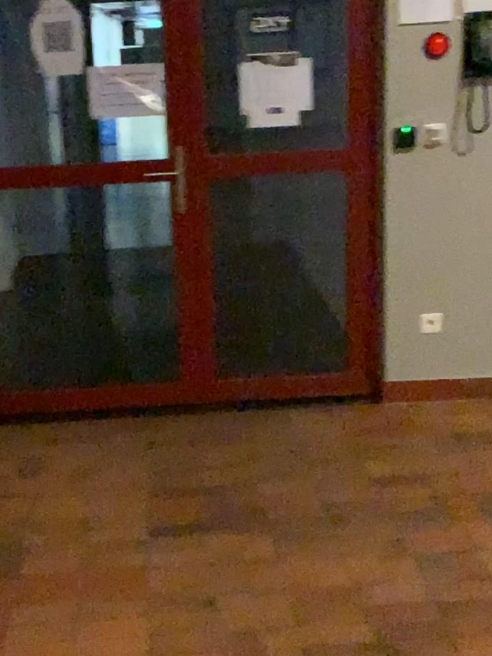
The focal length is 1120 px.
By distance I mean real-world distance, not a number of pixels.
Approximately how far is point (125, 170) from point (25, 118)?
1.58 ft

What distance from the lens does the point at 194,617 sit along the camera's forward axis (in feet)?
10.3

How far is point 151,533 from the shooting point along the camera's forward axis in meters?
3.69

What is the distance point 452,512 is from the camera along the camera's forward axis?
3.81 m

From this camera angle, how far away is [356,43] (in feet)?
15.0

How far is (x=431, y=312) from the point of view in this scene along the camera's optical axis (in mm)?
4873

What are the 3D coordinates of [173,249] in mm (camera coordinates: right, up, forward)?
(-313, 337, 4783)

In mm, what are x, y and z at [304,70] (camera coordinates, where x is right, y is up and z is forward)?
(240, 1063, 4645)

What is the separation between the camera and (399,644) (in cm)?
300

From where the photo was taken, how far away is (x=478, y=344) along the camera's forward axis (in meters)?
4.91

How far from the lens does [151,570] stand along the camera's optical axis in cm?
343

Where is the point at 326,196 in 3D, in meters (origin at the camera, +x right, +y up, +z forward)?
(0.35, 0.57, 4.93)

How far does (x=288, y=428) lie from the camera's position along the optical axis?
4674 mm
